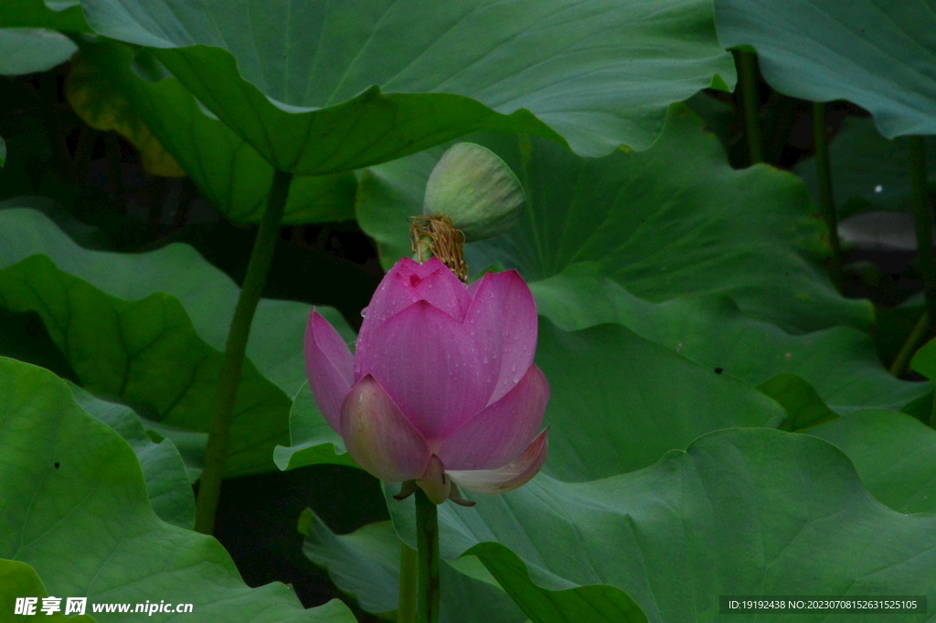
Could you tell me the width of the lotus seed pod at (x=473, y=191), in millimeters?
65 mm
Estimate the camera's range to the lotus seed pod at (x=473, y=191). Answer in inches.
38.4 in
